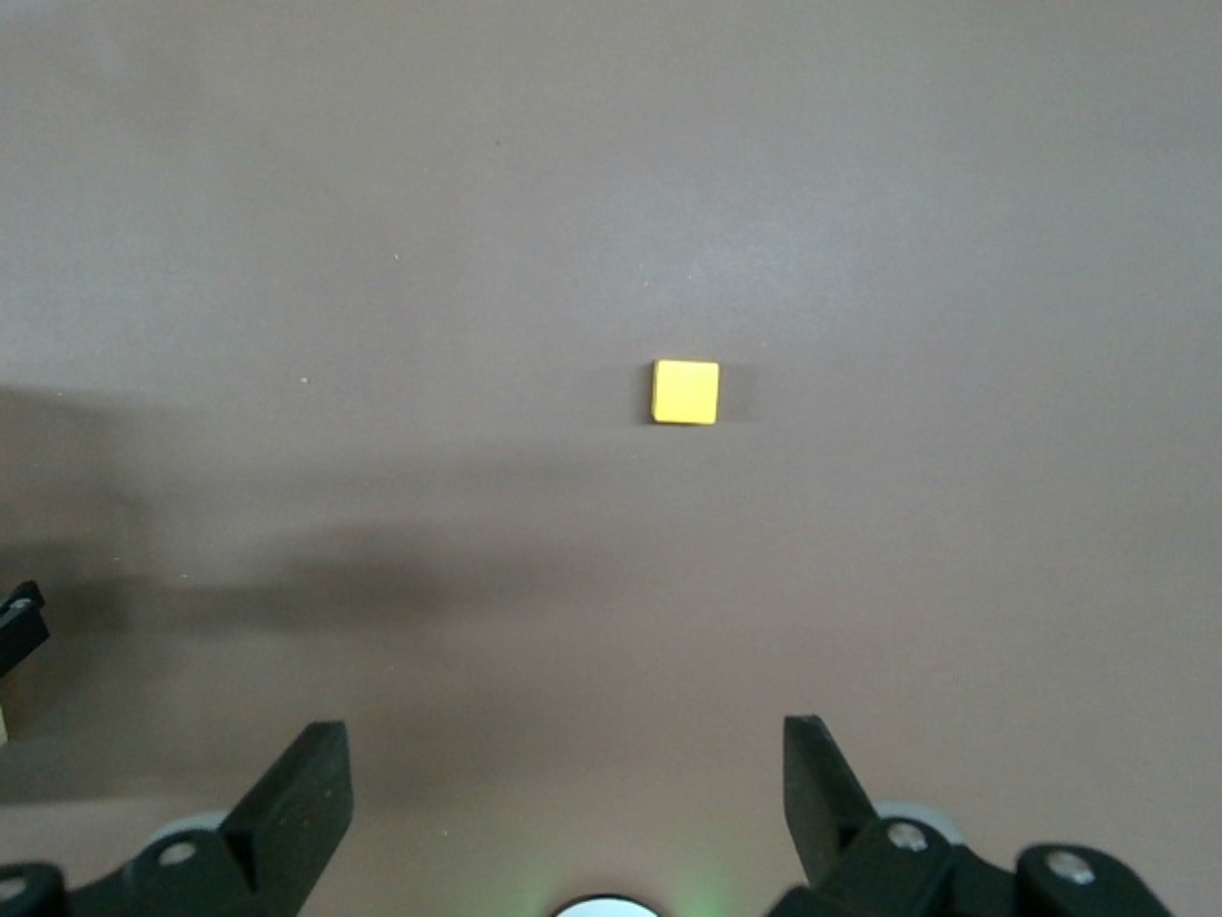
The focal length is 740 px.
Grasp planning: width of the block at x=684, y=383? In mm, please. Write numbers in words. Fifty-two millimetres.
